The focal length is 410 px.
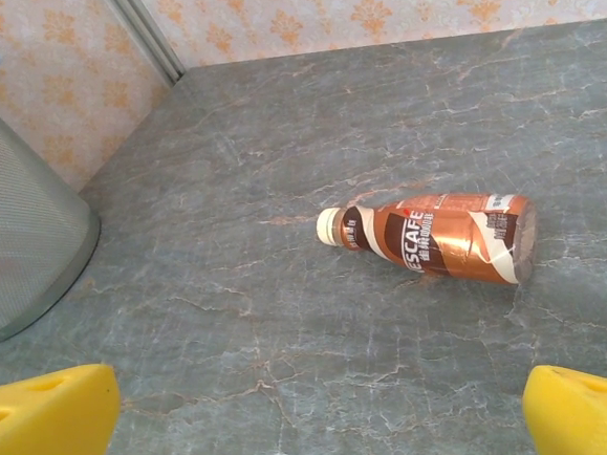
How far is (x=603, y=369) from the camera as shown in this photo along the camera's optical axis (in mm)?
228

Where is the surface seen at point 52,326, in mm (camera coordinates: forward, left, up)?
(448, 270, -107)

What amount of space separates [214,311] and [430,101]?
1.021ft

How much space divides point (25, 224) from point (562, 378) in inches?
19.89

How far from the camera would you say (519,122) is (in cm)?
37.1

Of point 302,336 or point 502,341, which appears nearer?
point 502,341

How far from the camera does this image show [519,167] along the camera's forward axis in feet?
1.111

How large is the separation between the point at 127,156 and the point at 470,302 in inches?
21.45

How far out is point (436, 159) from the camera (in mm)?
381

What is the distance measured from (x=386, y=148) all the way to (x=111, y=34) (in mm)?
568

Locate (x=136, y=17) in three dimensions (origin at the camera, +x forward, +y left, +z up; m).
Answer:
(0.722, 0.290, 0.366)

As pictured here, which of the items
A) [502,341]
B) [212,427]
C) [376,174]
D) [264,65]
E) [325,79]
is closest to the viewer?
[502,341]

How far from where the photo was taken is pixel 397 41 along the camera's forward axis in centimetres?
54.6

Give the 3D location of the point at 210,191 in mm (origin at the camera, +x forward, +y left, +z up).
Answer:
(490, 110, 43)

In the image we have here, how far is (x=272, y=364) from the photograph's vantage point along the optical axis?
1.036 ft

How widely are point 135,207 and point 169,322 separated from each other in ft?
0.683

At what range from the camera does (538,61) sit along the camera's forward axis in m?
0.412

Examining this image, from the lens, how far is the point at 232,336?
0.347 meters

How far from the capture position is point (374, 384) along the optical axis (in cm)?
27.5

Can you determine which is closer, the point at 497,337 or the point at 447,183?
the point at 497,337

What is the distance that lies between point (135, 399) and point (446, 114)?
39.3 centimetres

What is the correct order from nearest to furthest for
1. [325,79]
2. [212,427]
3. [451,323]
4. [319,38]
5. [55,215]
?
[451,323]
[212,427]
[55,215]
[325,79]
[319,38]
